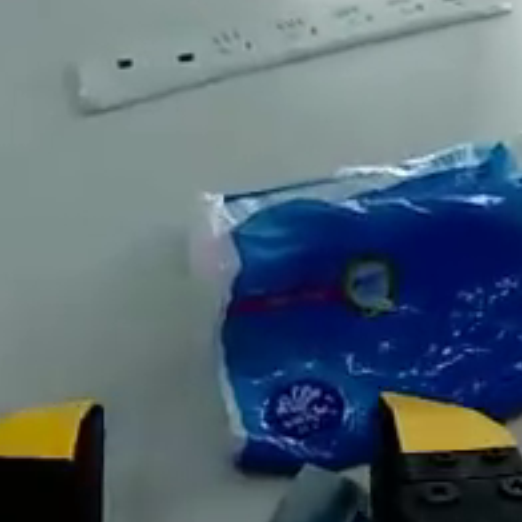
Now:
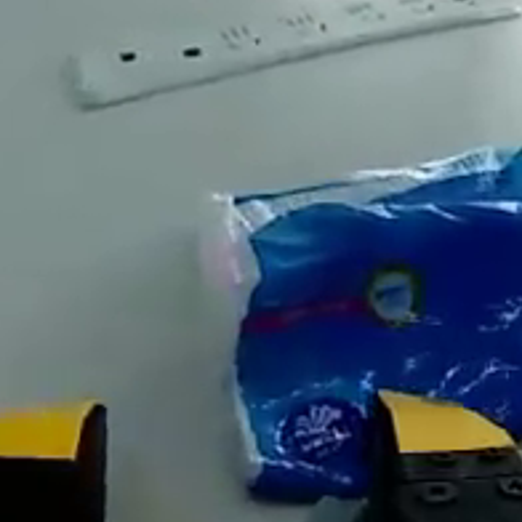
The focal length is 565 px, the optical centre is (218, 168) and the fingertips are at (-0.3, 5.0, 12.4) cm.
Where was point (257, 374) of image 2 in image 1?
[241, 355]
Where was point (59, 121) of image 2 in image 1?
[58, 127]
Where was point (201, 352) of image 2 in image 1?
[189, 340]
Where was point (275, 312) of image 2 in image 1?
[260, 300]
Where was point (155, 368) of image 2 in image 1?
[148, 355]
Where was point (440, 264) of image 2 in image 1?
[415, 255]
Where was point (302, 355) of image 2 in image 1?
[283, 339]
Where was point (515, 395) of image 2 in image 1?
[487, 377]
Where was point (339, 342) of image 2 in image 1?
[319, 328]
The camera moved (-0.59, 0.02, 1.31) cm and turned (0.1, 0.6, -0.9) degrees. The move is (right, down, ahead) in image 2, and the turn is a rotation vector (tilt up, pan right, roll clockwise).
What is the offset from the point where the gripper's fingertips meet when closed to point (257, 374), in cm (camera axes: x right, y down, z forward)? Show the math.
Match in image 1: (241, 355)
Lens distortion: small
Corrected for the turn = (241, 355) rotated by (-0.1, -0.6, 0.9) degrees = (232, 356)
Parallax in x = 232 - 257 = -25 px
Pixels from centre = 232 - 218 = 14 px
Depth = (focal length * move right - pixels from centre * move ahead) / parallax = (565 * (-0.59) - 14 * 1.31) / (-25) = (-333.35 - 18.34) / (-25) = -351.69 / (-25) = 14.1 cm
Right of the camera ≈ 1.0 cm
Down from the camera ≈ 5.4 cm
From the fingertips = (right, down, depth) - fingertips = (1.0, 5.4, 14.1) - (-0.3, 5.0, 12.4) = (1.3, 0.4, 1.7) cm
Would the fingertips close on that exact spot? no
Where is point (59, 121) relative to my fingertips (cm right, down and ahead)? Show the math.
Match in image 1: (58, 127)
Lens distortion: small
Corrected for the turn = (58, 127) rotated by (-0.1, -0.6, 0.9) degrees = (52, 125)
Parallax in x = 52 - 59 = -7 px, too small to triangulate
Depth ≈ 25.2 cm
Right of the camera ≈ -7.3 cm
Down from the camera ≈ -2.2 cm
From the fingertips = (right, down, depth) - fingertips = (-7.3, -2.2, 25.2) - (-0.3, 5.0, 12.4) = (-7.0, -7.2, 12.8) cm
Would the fingertips close on that exact spot? no
